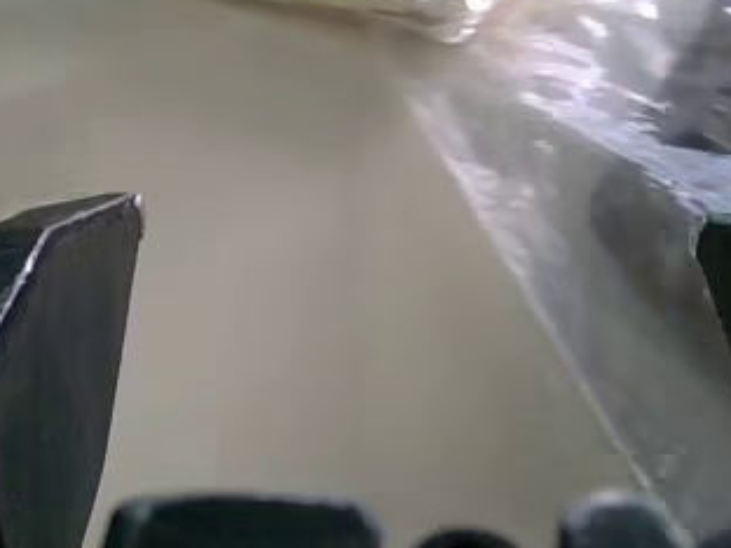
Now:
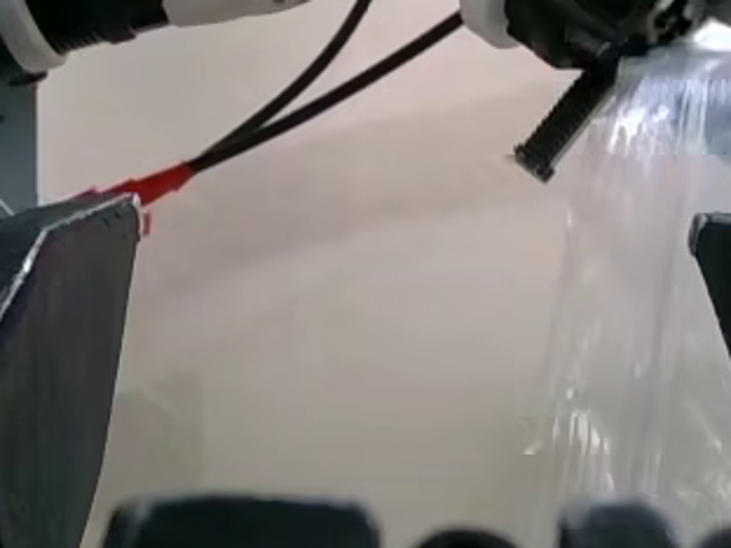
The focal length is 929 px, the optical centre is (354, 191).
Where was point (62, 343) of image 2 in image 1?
on the gripper
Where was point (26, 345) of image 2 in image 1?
on the gripper
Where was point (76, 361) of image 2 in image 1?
on the gripper
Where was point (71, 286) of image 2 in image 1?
on the gripper
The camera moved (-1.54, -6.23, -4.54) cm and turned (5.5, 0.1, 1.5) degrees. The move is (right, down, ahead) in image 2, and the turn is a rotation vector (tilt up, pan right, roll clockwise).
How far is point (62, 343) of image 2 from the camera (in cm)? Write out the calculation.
In image 1: it moves with the camera, so can't triangulate
Depth by eye ≈ 7.6 cm
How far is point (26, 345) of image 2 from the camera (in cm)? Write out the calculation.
In image 1: it moves with the camera, so can't triangulate
Depth by eye ≈ 6.9 cm
